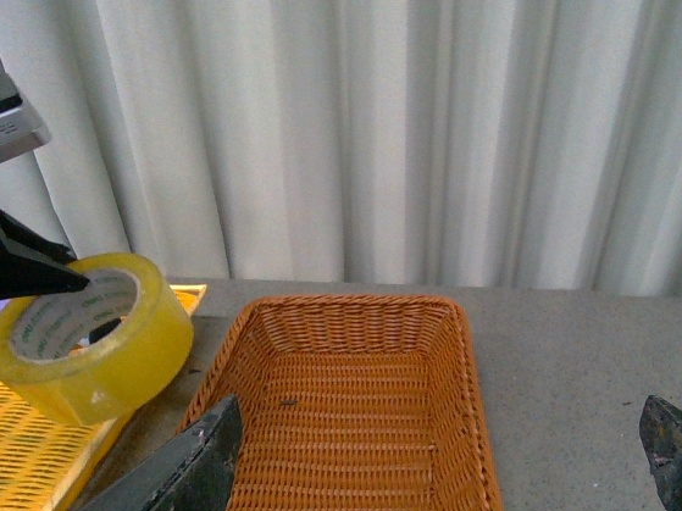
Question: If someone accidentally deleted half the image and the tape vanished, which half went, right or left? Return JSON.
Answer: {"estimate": "left"}

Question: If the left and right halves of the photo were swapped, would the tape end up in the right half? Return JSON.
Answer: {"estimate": "yes"}

